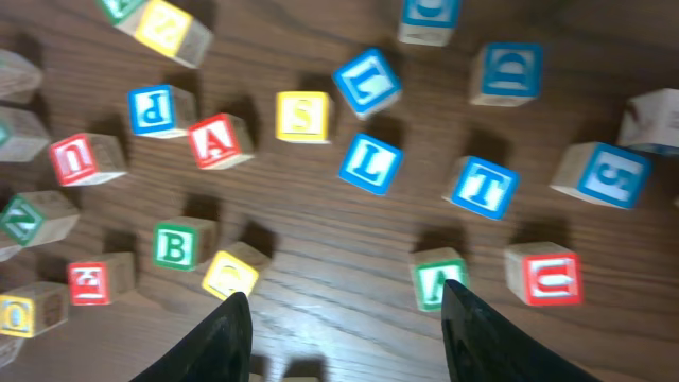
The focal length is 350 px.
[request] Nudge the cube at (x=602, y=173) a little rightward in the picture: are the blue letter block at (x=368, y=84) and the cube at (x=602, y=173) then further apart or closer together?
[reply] further apart
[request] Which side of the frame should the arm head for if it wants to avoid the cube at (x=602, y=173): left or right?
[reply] left
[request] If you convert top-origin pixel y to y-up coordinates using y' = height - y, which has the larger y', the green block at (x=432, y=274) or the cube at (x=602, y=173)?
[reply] the cube
